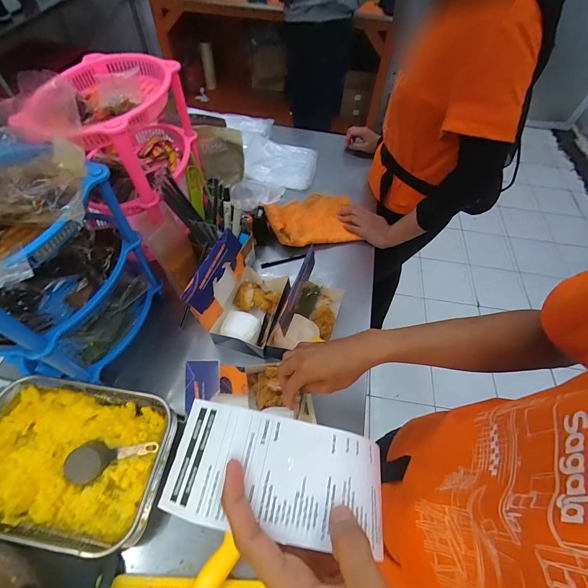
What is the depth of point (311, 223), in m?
0.81
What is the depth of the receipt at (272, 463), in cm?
23.6
